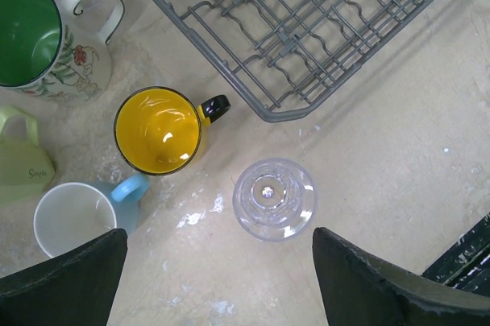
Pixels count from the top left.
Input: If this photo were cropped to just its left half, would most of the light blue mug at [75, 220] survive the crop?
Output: Yes.
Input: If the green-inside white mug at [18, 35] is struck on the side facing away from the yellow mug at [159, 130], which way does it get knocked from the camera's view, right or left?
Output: Right.
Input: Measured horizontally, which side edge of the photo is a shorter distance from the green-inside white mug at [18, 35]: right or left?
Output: Left.
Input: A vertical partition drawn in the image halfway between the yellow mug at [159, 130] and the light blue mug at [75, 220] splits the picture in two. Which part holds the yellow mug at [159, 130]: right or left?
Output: Right.
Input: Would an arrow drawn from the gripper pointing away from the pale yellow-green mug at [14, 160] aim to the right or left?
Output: Right.
